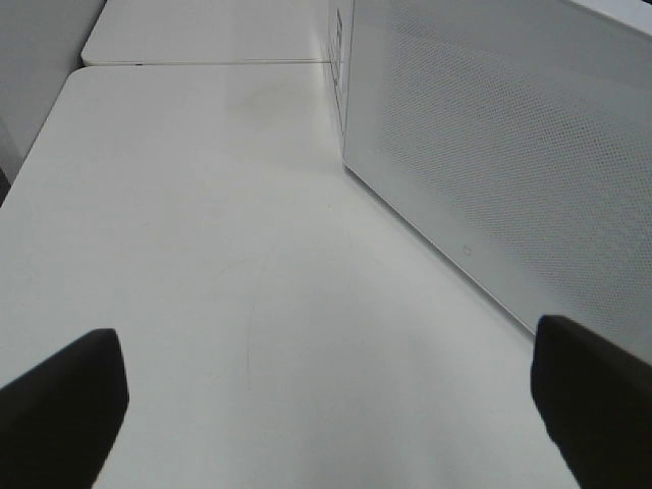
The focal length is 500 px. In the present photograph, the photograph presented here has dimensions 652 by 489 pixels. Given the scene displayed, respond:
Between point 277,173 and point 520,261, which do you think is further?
point 277,173

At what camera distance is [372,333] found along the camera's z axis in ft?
1.380

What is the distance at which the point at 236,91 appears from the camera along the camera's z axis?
0.657 meters

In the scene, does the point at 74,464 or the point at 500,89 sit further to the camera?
the point at 500,89

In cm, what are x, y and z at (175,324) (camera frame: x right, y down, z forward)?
(-12.5, 8.6, 42.4)

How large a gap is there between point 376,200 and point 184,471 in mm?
304

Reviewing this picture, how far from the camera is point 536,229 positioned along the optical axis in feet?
1.190

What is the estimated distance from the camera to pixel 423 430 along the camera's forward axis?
1.209 feet

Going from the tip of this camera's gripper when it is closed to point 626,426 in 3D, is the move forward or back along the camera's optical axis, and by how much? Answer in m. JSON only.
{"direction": "back", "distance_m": 0.033}

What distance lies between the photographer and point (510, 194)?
36.8cm

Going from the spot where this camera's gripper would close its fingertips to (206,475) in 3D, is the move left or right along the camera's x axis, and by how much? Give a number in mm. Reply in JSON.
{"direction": "left", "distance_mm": 80}

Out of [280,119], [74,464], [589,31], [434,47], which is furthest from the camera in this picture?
[280,119]

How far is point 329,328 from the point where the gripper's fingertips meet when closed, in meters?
0.309

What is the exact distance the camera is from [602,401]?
9.4 centimetres

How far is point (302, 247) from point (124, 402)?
36.2 cm

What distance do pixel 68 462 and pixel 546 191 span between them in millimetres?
323

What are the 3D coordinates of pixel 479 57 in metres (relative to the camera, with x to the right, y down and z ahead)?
(0.104, -0.111, 0.339)

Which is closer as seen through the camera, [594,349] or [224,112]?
[594,349]

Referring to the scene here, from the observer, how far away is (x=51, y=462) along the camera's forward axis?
3.57 inches

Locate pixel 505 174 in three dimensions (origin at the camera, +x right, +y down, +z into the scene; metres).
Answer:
(0.131, -0.034, 0.364)

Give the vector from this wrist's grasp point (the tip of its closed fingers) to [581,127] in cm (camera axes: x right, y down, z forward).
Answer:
(15.3, -8.8, 18.0)

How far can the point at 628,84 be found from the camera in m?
0.268

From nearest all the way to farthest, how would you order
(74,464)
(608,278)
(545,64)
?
(74,464) < (545,64) < (608,278)

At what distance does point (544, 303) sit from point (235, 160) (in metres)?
0.347

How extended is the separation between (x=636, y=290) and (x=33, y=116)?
0.617m

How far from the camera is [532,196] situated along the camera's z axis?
0.353m

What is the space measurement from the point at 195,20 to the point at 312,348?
0.582 m
